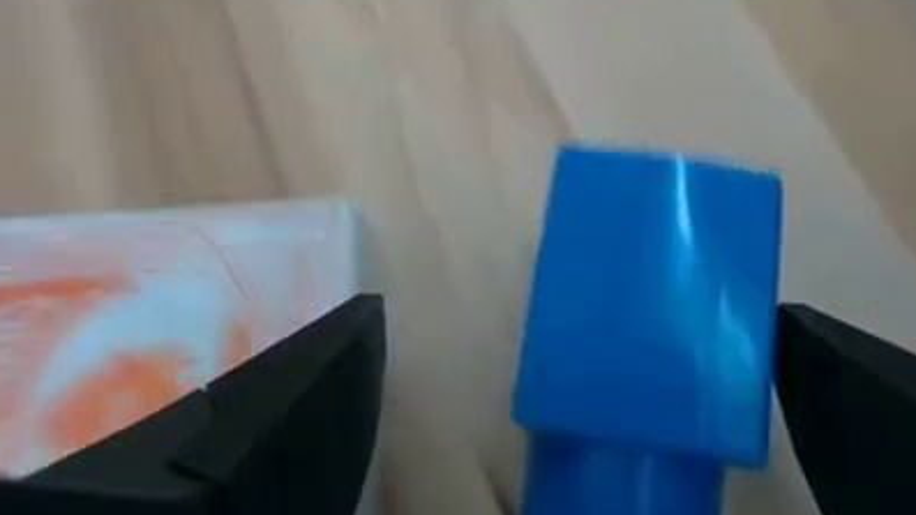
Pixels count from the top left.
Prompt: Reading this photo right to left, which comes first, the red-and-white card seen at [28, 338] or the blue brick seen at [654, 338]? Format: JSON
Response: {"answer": "the blue brick"}

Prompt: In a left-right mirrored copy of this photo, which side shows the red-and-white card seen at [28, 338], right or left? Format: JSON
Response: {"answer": "right"}

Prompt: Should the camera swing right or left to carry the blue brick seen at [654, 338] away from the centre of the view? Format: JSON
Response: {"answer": "left"}

